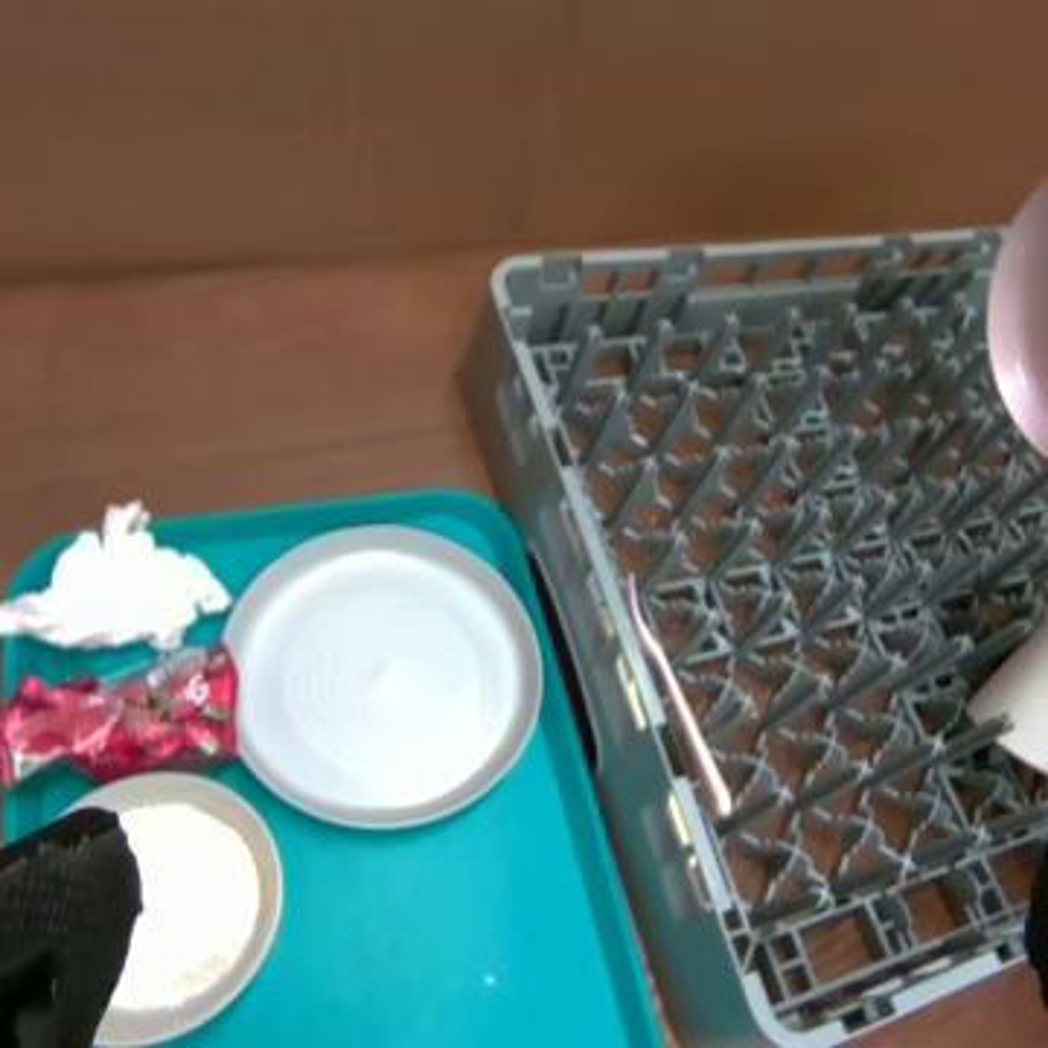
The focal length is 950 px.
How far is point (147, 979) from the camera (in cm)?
45.6
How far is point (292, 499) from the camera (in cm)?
61.7
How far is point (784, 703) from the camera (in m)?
0.611
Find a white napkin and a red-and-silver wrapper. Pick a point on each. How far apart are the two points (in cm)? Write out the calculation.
White napkin: at (132, 592), depth ≈ 52.3 cm
Red-and-silver wrapper: at (152, 723), depth ≈ 48.5 cm
Gap in the image plane ≈ 7.1 cm
Depth gap = 52.3 − 48.5 = 3.8 cm
Distance = √(gap in the image plane² + depth gap²) = √(7.1² + 3.8²) = 8.1 cm
